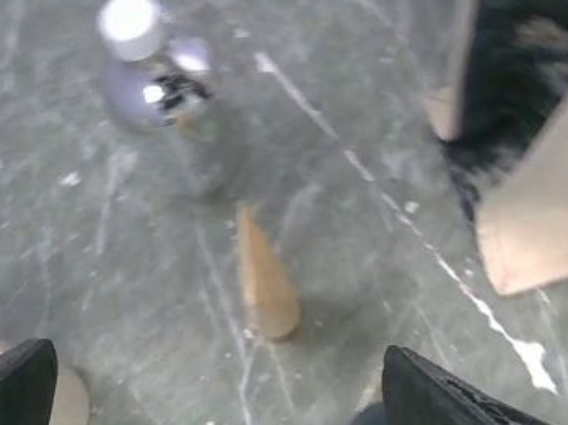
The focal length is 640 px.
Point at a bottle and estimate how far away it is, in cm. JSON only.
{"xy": [157, 75], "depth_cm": 36.2}
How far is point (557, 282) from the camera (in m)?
0.415
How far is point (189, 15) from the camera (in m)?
0.529
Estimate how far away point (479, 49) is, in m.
0.348
